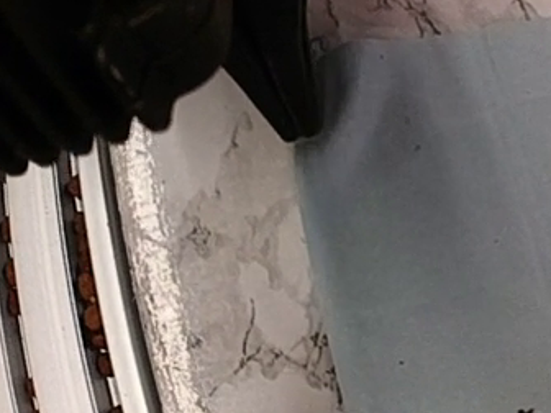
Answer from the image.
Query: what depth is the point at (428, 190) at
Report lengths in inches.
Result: 6.5 inches
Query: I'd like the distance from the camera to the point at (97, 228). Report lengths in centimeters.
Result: 17.8 centimeters
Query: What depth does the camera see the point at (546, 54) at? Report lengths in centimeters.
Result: 17.4 centimeters
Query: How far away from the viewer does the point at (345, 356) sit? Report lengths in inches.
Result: 6.1 inches
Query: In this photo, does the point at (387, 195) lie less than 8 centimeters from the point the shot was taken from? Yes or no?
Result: No
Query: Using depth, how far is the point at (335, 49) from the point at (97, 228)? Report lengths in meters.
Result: 0.098 meters
